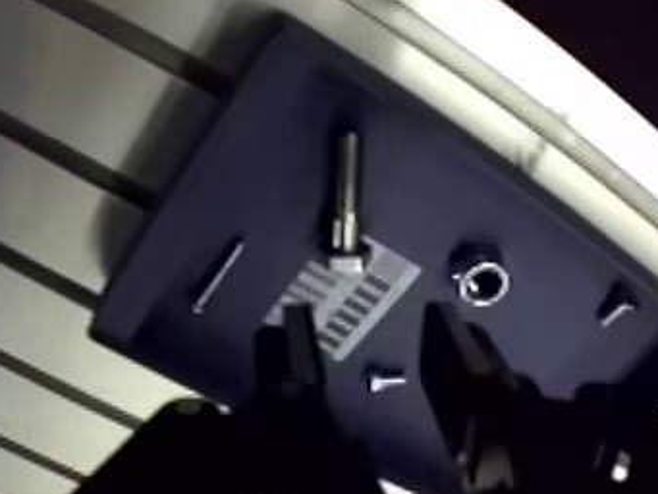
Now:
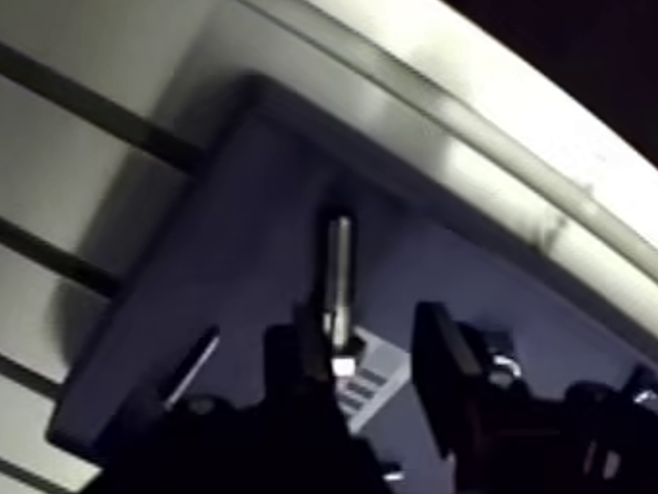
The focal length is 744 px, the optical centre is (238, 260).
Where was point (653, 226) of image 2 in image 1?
[626, 154]
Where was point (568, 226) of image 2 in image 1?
[547, 151]
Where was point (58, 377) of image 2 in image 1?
[98, 287]
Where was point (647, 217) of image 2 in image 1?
[620, 145]
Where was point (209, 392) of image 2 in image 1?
[233, 298]
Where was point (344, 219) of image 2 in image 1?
[352, 134]
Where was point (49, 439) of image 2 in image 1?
[90, 337]
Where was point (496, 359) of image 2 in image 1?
[488, 267]
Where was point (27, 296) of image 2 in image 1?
[73, 211]
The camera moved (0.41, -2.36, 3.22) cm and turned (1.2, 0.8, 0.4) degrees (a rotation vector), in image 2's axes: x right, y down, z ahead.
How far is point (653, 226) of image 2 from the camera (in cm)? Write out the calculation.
Same point in image 1: (626, 154)
Lens distortion: too large to triangulate
Estimated depth ≈ 20.8 cm
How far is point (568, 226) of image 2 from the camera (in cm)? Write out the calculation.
Same point in image 1: (547, 151)
Lens distortion: too large to triangulate
Estimated depth ≈ 21.0 cm
